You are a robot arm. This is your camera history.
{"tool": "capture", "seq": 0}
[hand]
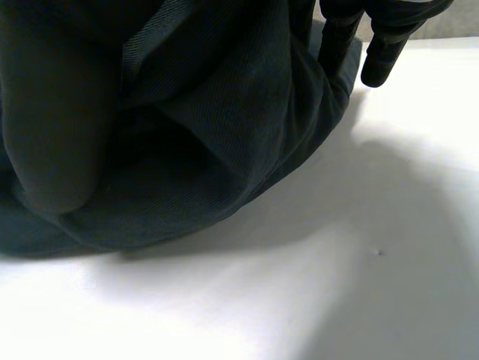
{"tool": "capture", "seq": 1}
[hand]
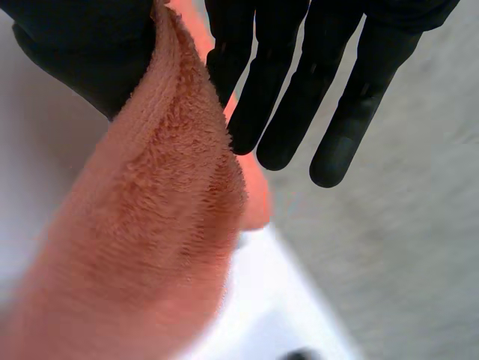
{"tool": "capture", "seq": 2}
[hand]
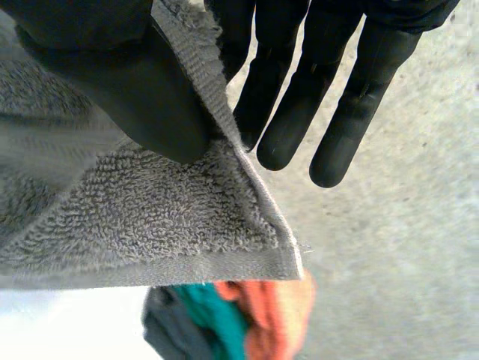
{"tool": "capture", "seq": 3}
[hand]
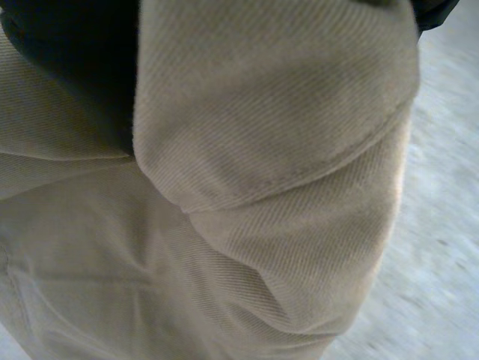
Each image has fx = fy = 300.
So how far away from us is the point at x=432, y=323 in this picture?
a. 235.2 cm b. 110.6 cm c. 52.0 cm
c.

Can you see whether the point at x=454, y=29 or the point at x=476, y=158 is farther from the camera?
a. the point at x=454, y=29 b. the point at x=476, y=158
a.

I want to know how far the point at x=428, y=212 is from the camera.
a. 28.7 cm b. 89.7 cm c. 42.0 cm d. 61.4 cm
d.

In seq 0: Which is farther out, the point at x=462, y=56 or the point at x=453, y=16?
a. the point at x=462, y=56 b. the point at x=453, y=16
b.

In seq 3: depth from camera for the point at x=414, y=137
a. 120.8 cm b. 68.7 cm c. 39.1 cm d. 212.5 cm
b.

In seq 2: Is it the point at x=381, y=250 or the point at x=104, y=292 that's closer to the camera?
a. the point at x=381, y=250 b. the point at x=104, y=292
b.

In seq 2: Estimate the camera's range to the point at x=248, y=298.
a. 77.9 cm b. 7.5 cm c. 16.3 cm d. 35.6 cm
d.

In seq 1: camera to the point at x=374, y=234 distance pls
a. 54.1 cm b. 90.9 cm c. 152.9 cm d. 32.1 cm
a.

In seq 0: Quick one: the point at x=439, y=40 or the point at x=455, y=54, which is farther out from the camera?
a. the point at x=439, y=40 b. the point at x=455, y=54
a.

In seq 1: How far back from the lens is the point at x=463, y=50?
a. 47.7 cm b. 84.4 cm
a.

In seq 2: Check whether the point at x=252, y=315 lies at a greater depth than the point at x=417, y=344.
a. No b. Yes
a.

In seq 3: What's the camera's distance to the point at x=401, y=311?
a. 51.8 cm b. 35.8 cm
a.

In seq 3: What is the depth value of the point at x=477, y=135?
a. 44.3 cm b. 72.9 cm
b.

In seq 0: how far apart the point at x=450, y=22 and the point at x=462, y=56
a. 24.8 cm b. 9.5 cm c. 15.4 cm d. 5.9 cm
a.

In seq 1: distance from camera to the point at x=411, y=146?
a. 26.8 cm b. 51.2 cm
b.

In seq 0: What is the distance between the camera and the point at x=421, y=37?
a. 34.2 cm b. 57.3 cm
b.

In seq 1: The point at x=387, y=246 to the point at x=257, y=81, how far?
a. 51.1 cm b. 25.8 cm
a.

